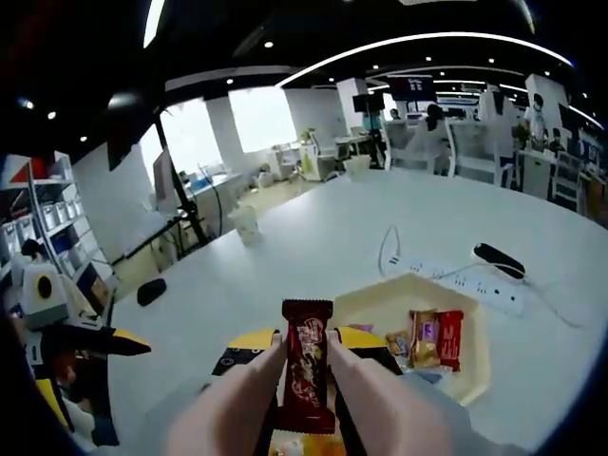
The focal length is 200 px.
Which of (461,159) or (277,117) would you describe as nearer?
(461,159)

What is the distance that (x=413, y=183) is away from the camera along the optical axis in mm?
650

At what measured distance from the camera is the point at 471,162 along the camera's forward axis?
3.656 ft

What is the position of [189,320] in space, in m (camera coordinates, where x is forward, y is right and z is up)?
(0.302, -0.219, -0.158)

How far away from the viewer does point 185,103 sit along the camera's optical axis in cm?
315.6

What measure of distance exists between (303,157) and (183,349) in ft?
13.105

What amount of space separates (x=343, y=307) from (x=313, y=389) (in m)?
0.165

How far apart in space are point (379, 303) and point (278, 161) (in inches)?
177.89

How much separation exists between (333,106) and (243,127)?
10.581 ft

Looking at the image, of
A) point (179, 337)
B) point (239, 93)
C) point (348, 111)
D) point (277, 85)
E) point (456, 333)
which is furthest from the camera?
point (348, 111)

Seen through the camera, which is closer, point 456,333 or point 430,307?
point 456,333

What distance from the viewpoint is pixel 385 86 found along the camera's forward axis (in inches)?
192.59

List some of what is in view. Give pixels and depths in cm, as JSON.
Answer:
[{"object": "dark red chocolate bar", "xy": [305, 366], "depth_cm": 10.0}, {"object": "cup", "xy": [247, 223], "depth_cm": 50.5}, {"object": "pale yellow container", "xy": [381, 299], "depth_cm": 25.4}, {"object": "white power strip", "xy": [474, 277], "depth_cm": 23.7}]

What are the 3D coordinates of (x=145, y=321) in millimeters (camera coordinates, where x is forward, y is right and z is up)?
(308, -360, -192)

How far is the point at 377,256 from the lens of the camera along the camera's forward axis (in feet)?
1.174

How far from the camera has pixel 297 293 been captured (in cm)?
32.3

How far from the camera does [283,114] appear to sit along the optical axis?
15.801 ft

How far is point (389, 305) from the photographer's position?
0.812ft
